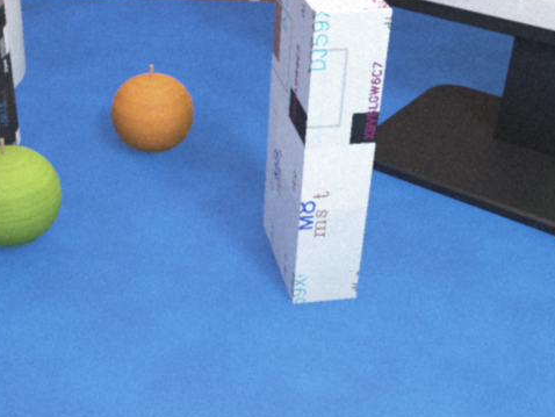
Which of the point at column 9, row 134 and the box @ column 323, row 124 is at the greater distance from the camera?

the point at column 9, row 134

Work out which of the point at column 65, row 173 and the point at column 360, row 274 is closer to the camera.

the point at column 360, row 274

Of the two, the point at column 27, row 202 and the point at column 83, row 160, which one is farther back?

the point at column 83, row 160

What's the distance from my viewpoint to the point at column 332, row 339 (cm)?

around 47.9 cm

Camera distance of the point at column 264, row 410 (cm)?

around 43.1 cm

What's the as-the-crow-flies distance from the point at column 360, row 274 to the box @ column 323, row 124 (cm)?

around 12.8 cm

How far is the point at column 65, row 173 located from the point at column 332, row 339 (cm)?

around 25.2 cm

